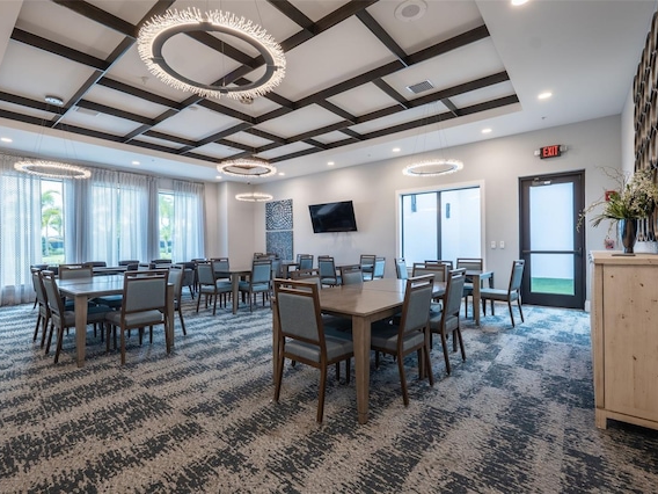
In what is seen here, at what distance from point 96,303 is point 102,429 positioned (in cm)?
289

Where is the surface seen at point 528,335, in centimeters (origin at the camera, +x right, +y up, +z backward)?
(254, -113, -440)

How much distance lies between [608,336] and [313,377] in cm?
220

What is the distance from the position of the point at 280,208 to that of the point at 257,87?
7338 millimetres

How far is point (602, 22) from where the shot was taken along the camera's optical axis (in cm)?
321

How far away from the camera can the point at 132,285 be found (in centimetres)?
337

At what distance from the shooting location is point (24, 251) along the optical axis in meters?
6.81

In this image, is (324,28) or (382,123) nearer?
(324,28)

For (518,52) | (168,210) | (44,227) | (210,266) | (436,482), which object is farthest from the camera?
(168,210)

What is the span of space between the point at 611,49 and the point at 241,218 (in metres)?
9.08

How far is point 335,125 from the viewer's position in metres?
6.26

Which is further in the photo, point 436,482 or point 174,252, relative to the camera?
point 174,252

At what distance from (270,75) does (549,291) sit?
19.8ft

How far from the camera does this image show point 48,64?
401 centimetres

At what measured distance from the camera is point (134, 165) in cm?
797

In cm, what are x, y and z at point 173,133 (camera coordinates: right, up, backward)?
(-312, 225, -667)

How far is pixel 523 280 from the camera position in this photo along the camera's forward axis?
6.46m

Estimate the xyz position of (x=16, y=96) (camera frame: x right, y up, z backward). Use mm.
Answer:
(-4574, 2196, -4817)

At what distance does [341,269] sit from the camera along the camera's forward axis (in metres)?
4.29

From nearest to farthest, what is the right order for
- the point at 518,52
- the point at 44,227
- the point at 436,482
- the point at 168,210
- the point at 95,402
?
the point at 436,482 < the point at 95,402 < the point at 518,52 < the point at 44,227 < the point at 168,210

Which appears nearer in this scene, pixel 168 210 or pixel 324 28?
pixel 324 28

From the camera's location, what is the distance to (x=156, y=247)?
887 cm

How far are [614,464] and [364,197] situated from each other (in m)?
7.08
